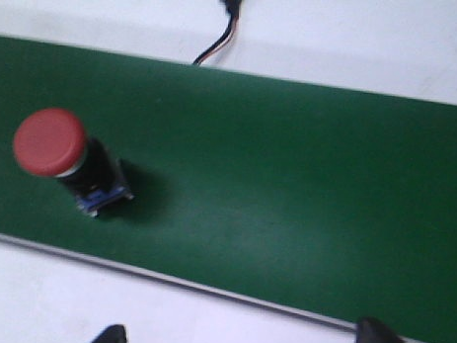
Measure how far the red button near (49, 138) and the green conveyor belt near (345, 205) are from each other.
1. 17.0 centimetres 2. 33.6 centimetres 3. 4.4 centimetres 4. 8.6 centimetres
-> 1. 17.0 centimetres
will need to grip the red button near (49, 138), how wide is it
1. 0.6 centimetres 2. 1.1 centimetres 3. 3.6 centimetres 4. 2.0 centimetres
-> 3. 3.6 centimetres
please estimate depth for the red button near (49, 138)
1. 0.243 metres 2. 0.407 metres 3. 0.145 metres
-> 1. 0.243 metres
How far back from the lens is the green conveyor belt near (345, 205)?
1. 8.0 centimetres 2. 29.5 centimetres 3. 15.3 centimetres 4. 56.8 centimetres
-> 2. 29.5 centimetres
